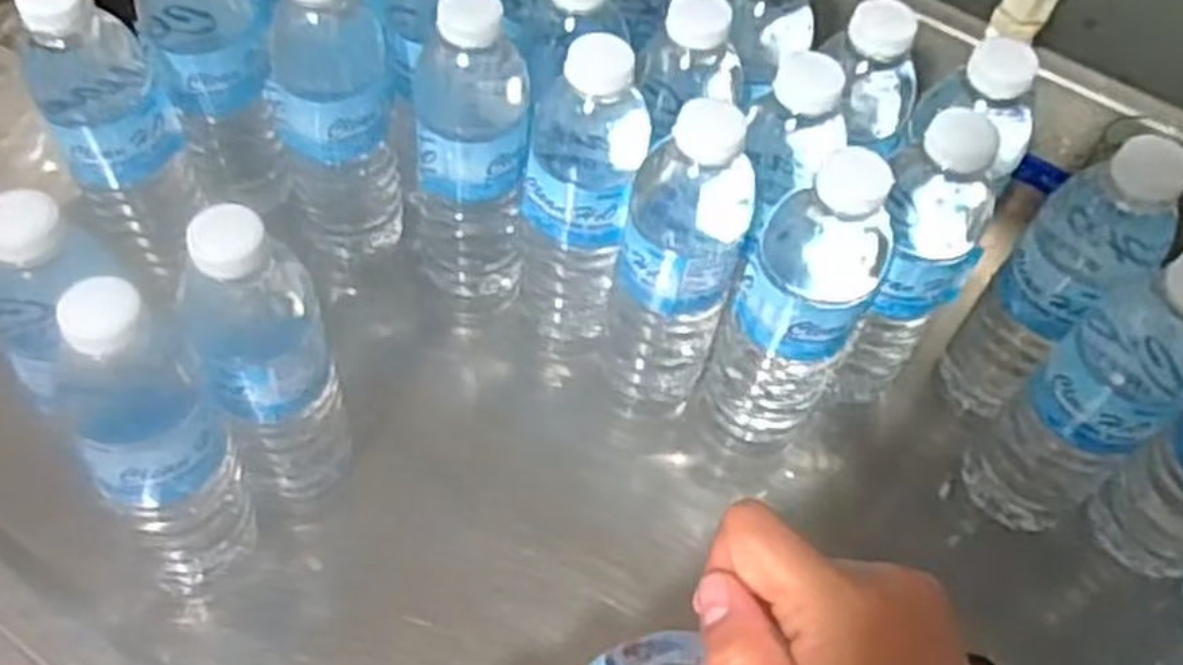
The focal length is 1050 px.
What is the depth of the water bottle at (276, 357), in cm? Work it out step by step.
Edges: (209, 205), (310, 509)
Actual size: about 15.3 cm
Size in pixels = sqrt((310 - 209)^2 + (509 - 205)^2) = 320 px
Distance = focal length * actual size / size in pixels = 1050 * 15.3 / 320 = 50.2 cm
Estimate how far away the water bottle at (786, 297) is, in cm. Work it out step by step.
Edges: (867, 149), (736, 442)
Actual size: about 16.4 cm
Size in pixels = sqrt((867 - 736)^2 + (442 - 149)^2) = 321 px
Distance = focal length * actual size / size in pixels = 1050 * 16.4 / 321 = 53.6 cm
